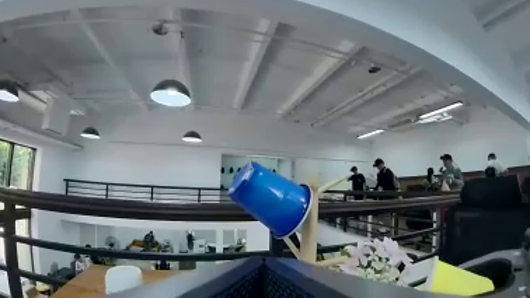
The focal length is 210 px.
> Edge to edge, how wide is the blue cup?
2.1 inches.
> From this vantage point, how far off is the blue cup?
8.4 inches.
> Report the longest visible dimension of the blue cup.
3.4 inches.
